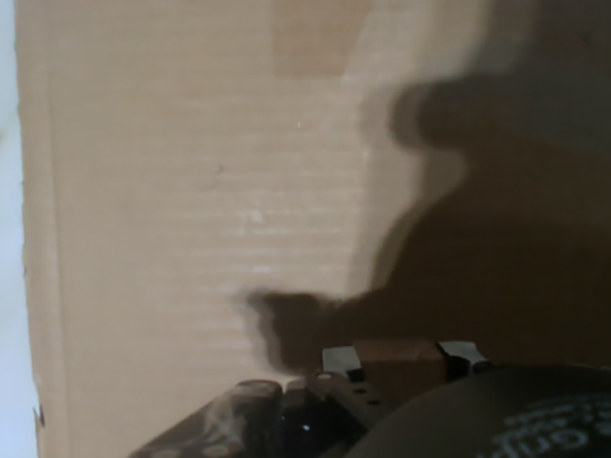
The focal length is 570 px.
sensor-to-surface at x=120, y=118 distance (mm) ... 238
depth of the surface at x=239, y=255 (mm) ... 238
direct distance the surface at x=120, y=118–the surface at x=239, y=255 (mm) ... 75
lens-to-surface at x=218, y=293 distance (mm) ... 239
